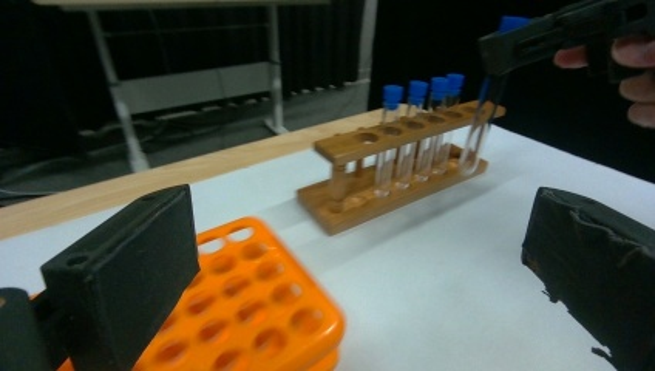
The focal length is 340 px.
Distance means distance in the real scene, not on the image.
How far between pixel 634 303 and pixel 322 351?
0.151m

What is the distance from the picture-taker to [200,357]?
0.170m

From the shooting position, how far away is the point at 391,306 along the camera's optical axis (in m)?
0.257

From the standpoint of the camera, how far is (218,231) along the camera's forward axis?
0.817 feet

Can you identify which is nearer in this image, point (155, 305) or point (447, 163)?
point (155, 305)

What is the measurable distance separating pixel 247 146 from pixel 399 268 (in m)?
0.320

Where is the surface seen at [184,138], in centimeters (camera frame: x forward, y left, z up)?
(185.6, 79.4, 26.5)

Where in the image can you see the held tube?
(482, 132)

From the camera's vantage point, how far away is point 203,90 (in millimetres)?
1658

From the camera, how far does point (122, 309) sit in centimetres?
6.2

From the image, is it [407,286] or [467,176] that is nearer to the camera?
[407,286]

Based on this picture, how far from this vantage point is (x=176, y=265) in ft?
0.261

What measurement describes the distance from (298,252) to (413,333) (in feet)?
0.382

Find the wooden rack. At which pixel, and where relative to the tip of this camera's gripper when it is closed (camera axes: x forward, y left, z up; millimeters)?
[386, 186], offset (237, -52, 7)

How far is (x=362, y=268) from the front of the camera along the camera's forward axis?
0.947 ft

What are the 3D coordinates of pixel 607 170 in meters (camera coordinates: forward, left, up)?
(0.442, -0.372, 0.020)

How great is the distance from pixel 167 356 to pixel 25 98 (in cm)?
166.4

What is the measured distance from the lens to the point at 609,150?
850mm

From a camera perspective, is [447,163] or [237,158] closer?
[447,163]
